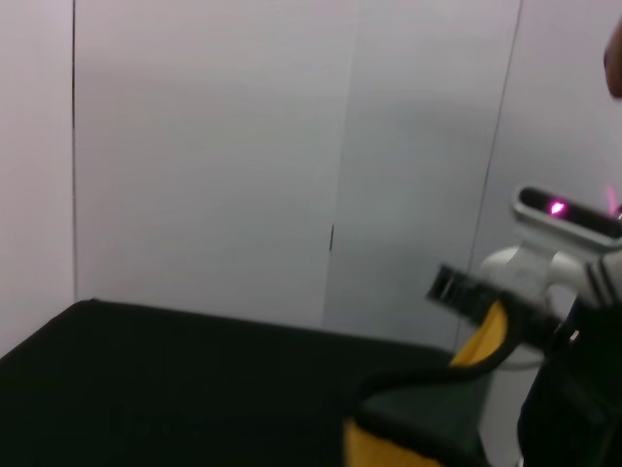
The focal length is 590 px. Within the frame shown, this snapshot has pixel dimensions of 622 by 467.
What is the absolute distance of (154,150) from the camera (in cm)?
87.3

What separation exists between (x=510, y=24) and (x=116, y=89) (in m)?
0.56

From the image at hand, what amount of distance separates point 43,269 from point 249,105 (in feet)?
1.21

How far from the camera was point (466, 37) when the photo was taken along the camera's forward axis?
82.0 centimetres

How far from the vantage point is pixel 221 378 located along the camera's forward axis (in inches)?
28.67

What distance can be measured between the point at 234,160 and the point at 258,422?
391 mm

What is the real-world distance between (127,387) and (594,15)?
776 millimetres

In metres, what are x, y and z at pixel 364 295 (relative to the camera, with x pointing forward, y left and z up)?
(0.916, -0.094, -0.091)

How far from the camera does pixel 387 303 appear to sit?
91.7 cm

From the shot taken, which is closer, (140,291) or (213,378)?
(213,378)

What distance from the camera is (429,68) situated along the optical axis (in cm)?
83.1

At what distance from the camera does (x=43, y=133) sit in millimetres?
801

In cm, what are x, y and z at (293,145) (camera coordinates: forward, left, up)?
(86.2, 1.7, 13.3)

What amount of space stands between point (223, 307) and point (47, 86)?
40.2 cm

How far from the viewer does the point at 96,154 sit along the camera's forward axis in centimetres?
87.8

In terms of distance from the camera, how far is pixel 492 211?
87.7 centimetres

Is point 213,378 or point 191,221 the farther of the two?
point 191,221

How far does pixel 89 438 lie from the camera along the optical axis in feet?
1.95

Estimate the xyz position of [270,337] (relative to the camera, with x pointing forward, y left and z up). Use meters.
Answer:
(0.854, 0.049, -0.146)

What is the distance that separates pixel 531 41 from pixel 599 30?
9.4cm

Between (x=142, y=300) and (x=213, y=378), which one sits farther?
(x=142, y=300)
